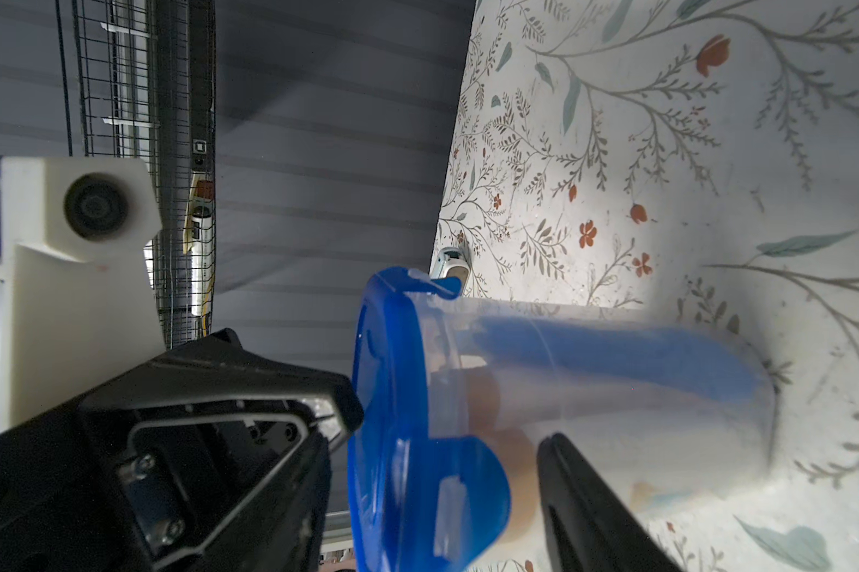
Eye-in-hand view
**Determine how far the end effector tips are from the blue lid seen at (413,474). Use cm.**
Approximately 1.8 cm.

